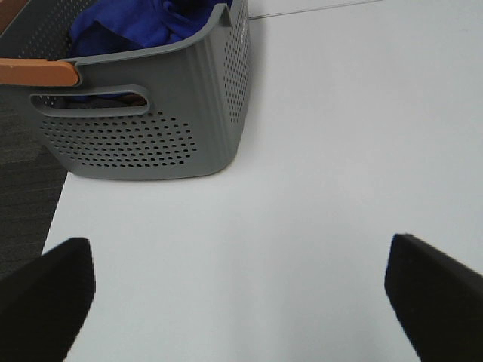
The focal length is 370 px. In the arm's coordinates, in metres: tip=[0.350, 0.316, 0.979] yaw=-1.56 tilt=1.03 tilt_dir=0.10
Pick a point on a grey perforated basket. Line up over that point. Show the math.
Grey perforated basket: pixel (151, 128)
Where the gripper would land: below the picture
Gap right in the picture ~ -0.110 m
Gap up in the picture ~ 0.216 m
Picture right, in the arm's axes = (cos(yaw), sin(yaw)) = (cos(-1.56), sin(-1.56)) = (0.011, -1.000)
Picture up, in the arm's axes = (-sin(yaw), cos(yaw)) = (1.000, 0.011)
Move = gap right * picture right + gap up * picture up = -0.110 * (0.011, -1.000) + 0.216 * (1.000, 0.011) = (0.215, 0.112) m
New position = tip + move = (0.350, 0.316) + (0.215, 0.112) = (0.565, 0.428) m
Length of the move = sqrt(0.215**2 + 0.112**2) = 0.242 m
Lined up already (within 0.02 m)? 0.242 >= 0.02, so no
